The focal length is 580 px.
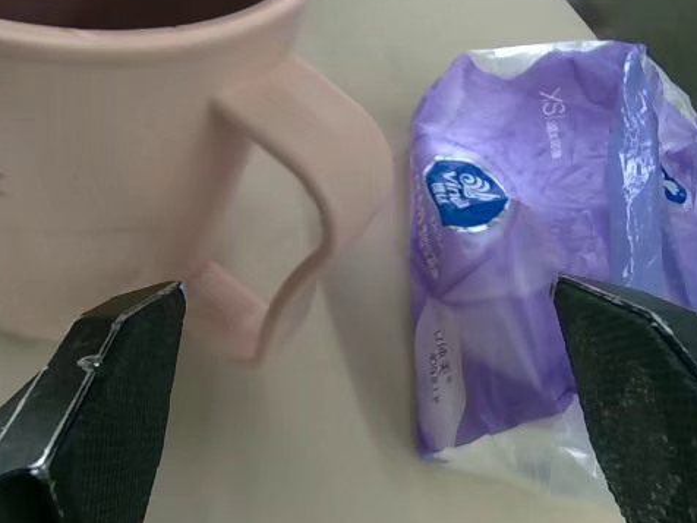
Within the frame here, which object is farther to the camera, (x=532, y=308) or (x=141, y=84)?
(x=532, y=308)

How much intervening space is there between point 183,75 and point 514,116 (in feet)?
0.406

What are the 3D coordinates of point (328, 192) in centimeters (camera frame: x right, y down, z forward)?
(-0.3, -1.0, 8.5)

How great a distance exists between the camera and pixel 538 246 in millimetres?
138

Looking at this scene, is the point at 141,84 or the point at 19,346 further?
the point at 19,346

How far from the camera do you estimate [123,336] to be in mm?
74

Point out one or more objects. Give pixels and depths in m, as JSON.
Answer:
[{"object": "purple tissue pack", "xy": [564, 251], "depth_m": 0.136}]

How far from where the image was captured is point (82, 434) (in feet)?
0.201

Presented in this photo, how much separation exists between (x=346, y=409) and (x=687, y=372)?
90 mm

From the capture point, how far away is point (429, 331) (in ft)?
0.498

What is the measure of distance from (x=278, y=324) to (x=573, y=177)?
0.084 m

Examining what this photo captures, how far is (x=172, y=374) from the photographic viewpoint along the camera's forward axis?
0.315ft

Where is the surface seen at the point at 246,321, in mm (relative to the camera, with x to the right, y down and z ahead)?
(-24, 14, 136)

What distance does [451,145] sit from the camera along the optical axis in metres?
0.171

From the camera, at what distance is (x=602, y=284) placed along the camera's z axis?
0.317ft

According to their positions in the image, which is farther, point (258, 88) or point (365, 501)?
point (365, 501)

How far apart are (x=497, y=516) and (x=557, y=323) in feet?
0.171

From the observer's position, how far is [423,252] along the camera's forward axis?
16.2 cm
